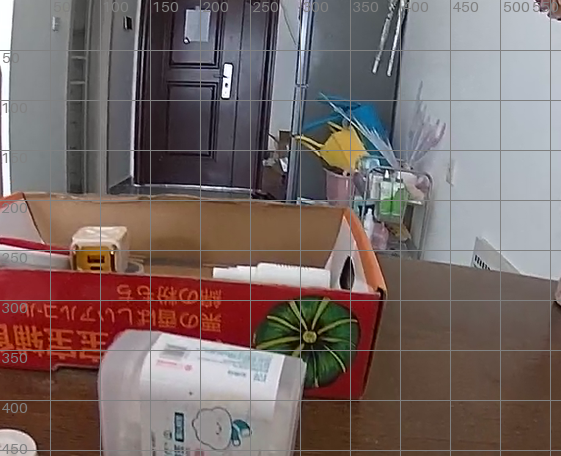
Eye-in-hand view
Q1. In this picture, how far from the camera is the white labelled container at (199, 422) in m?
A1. 0.20

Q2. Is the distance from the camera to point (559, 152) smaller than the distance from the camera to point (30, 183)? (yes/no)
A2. Yes

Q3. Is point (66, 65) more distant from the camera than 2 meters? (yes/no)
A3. Yes

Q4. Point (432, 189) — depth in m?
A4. 2.04

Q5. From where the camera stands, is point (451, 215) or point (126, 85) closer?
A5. point (451, 215)

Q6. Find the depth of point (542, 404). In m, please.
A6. 0.32

